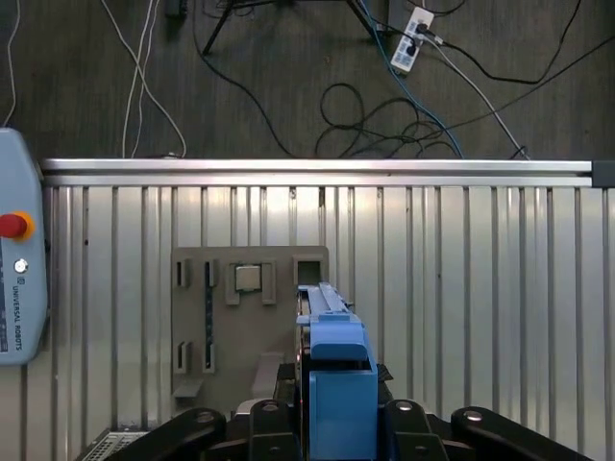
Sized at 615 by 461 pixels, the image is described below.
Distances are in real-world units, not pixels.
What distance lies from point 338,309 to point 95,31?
1622 millimetres

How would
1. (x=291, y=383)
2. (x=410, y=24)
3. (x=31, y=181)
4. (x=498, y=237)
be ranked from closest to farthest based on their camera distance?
(x=291, y=383), (x=31, y=181), (x=498, y=237), (x=410, y=24)

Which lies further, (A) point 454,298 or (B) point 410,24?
(B) point 410,24

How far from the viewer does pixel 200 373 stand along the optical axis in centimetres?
50.1

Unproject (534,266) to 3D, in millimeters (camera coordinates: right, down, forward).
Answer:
(320, 44, 528)

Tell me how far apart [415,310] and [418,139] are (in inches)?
39.30

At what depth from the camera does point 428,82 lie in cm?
138.2

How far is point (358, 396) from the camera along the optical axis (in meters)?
0.12

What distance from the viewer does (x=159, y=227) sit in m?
0.52

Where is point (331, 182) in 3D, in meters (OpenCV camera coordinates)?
(0.035, -0.071, 0.521)

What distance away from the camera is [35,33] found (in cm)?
135.4

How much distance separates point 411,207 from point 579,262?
250 mm

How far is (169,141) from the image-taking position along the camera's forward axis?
1358mm

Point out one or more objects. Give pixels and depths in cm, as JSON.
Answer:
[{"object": "pendant", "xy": [19, 270], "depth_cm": 46.8}, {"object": "disk", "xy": [338, 351], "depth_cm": 12.4}, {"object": "small silver chip", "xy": [248, 279], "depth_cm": 49.8}, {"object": "grey tray", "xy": [245, 318], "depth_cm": 50.5}, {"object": "slatted desk", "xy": [480, 289], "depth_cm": 52.5}]

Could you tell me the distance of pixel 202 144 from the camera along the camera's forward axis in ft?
4.46

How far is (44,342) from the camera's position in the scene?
1.658 ft

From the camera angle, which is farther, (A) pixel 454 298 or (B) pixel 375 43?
(B) pixel 375 43

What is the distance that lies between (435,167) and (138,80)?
4.044 feet
